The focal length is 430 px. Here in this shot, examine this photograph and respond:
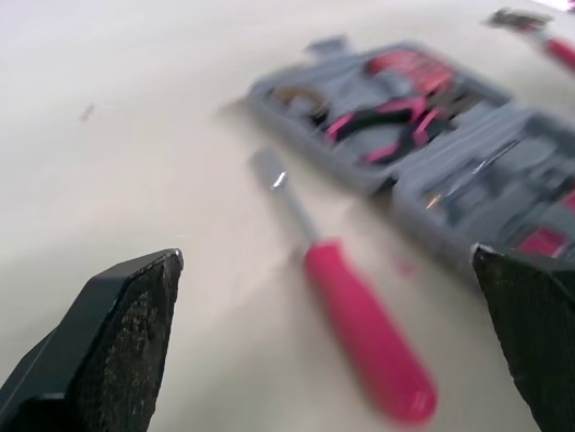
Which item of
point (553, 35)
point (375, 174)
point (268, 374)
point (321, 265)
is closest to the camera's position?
point (268, 374)

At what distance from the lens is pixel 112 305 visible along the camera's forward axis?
0.067 metres

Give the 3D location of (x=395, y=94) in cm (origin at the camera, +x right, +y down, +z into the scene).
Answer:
(8.4, -9.4, 33.2)

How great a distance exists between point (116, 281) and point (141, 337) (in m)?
0.011

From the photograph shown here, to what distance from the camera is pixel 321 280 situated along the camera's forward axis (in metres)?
0.191

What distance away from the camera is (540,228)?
0.233 metres

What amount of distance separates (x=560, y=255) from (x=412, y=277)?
0.273 feet

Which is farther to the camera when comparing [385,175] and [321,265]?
[385,175]

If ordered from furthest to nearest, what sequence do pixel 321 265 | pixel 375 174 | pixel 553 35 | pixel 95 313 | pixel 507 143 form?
pixel 553 35 > pixel 507 143 > pixel 375 174 > pixel 321 265 > pixel 95 313

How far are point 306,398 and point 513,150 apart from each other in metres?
0.235

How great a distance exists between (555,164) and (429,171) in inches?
4.56

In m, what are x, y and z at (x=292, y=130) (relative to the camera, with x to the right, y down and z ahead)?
(0.003, -0.053, 0.269)

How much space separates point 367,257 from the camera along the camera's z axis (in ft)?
0.707

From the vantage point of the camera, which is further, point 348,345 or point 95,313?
point 348,345

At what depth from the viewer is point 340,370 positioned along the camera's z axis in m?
0.169

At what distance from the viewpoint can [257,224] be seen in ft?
0.713

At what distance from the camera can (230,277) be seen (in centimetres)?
19.2

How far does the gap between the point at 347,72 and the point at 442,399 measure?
0.842 feet

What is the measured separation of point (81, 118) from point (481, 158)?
256 millimetres

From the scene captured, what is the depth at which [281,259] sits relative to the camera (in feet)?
0.669

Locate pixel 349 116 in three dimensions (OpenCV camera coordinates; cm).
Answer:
(4.1, -6.5, 28.1)

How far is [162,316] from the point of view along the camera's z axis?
0.088 metres

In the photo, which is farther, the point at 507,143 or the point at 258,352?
the point at 507,143
